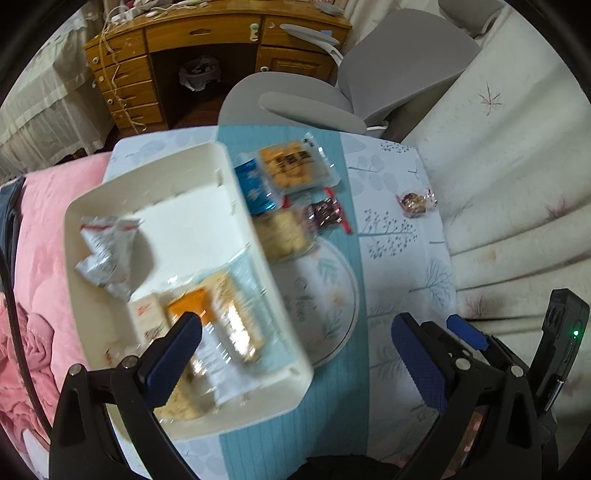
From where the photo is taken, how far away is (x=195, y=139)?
0.33 meters

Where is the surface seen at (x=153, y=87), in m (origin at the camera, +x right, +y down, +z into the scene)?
(-0.675, -0.781, 0.719)

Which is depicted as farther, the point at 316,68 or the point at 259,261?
the point at 316,68

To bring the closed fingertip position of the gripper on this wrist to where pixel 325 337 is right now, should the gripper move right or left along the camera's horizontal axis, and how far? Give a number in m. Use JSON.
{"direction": "right", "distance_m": 0.043}

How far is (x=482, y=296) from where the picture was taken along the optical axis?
298 millimetres

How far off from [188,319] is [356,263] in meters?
0.28

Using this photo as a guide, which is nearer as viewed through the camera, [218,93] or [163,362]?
[163,362]

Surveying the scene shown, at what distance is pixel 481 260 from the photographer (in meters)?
0.30

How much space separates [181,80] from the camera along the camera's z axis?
913 mm

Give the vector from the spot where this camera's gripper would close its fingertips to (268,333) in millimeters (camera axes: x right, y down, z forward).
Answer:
(-30, 65, 125)

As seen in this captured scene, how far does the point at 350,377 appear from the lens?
286mm

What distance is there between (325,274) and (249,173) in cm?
17.6

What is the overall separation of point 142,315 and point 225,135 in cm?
31.2

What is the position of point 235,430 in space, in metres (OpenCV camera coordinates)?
(-0.082, 0.251, 0.234)

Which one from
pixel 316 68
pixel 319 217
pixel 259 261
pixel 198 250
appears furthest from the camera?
pixel 316 68

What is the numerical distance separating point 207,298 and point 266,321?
76mm

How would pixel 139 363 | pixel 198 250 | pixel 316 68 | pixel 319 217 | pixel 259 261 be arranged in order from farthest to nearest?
pixel 316 68 > pixel 319 217 > pixel 198 250 > pixel 259 261 > pixel 139 363

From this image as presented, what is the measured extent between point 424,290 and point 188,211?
0.41 metres

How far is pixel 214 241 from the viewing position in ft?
0.97

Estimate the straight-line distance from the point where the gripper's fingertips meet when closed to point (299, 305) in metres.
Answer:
0.17

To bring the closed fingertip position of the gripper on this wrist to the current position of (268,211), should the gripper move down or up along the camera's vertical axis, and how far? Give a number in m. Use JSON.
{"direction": "up", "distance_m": 0.085}

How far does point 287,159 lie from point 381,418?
1.425ft

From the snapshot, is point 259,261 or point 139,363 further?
point 259,261

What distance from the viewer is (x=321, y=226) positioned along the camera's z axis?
0.32 metres

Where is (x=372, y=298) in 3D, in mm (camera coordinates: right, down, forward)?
(119, 73, 324)

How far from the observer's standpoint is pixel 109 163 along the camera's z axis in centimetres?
29.2

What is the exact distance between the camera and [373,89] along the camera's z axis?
472mm
